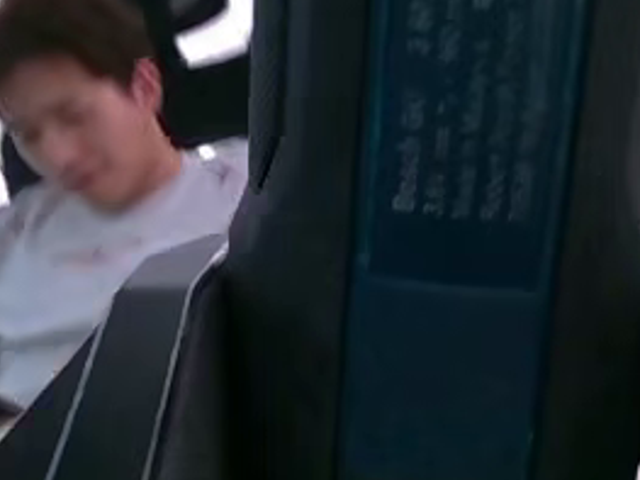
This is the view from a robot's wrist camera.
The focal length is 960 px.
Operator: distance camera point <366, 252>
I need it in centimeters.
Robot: In this image, the depth of point <366, 252> is roughly 7.1 centimeters.
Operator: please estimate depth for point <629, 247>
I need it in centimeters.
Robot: Along the camera's viewing axis, point <629, 247> is 7.1 centimeters out.
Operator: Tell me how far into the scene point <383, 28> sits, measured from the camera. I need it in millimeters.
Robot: Point <383, 28> sits 65 millimeters from the camera.
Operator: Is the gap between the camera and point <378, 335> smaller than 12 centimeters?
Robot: yes
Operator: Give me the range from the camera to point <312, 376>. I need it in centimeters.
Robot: Point <312, 376> has a depth from the camera of 7.6 centimeters.
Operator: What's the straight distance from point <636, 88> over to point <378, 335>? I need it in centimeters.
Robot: Straight-line distance, point <636, 88> to point <378, 335>: 2.6 centimeters.
